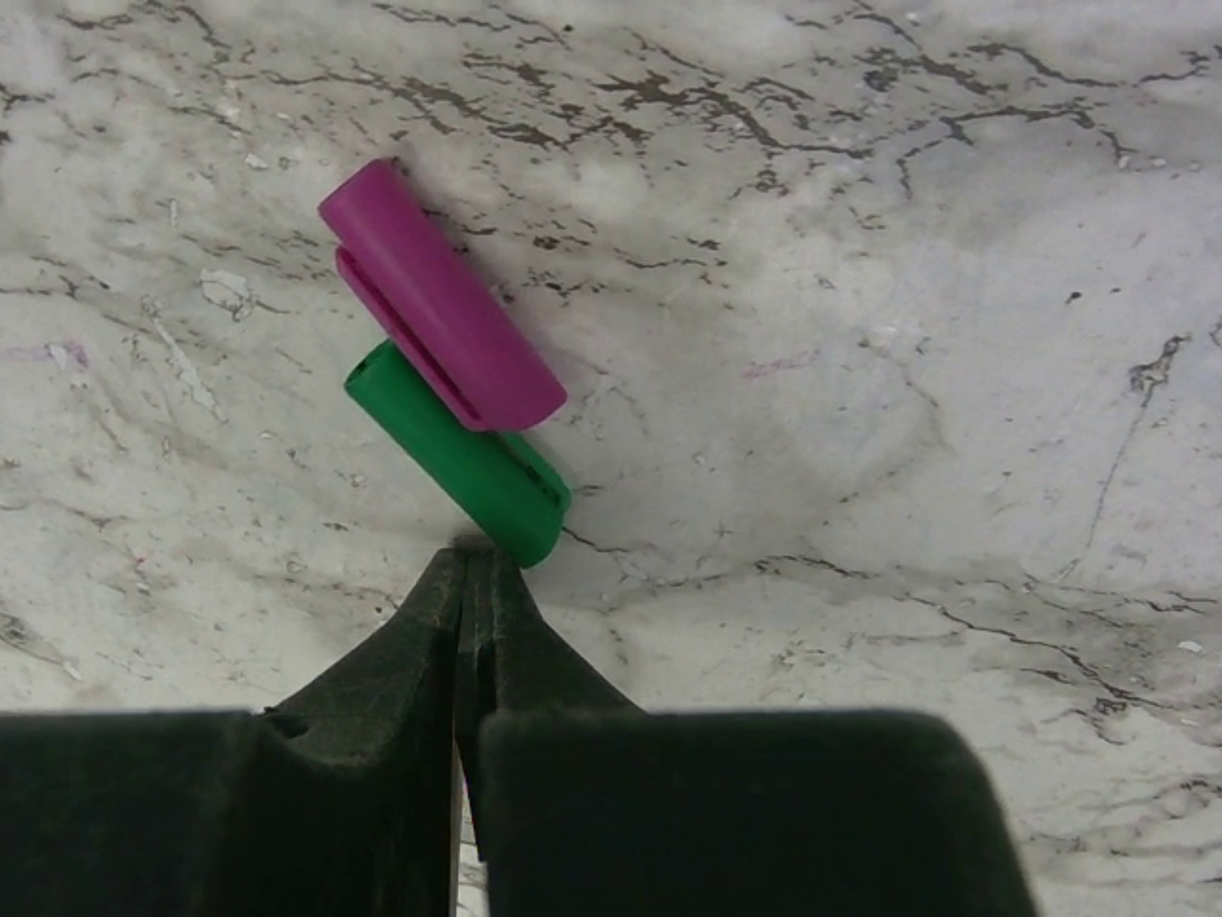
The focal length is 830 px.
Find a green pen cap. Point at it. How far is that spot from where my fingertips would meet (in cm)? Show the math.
Where the fingertips would meet: pixel (473, 566), depth ≈ 14.9 cm
Green pen cap: pixel (461, 455), depth ≈ 12.7 cm
Forward = object depth − fingertip depth = 12.7 − 14.9 = -2.2 cm
Right of the fingertips ≈ -0.1 cm
Down from the fingertips ≈ -2.0 cm
Total distance = √(forward² + right² + down²) = √((-2.2)² + (-0.1)² + (-2.0)²) = 3.0 cm
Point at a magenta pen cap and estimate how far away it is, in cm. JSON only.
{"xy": [438, 297], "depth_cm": 11.1}
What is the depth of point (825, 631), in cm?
14.8
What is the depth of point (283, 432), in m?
0.140
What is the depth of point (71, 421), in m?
0.145
